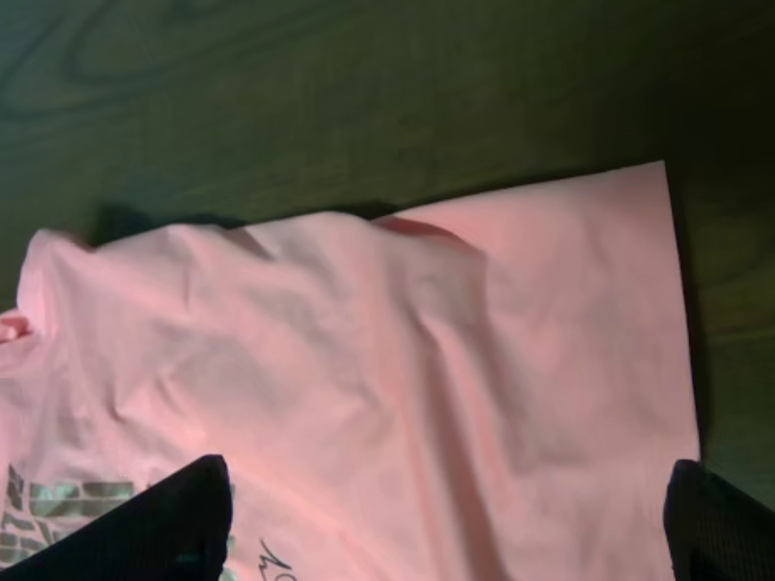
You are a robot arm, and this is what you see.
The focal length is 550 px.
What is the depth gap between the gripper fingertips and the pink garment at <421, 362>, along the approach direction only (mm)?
Around 144 millimeters
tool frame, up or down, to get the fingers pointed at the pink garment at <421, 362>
Down
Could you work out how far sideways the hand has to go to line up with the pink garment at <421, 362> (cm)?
Left 1.3 centimeters
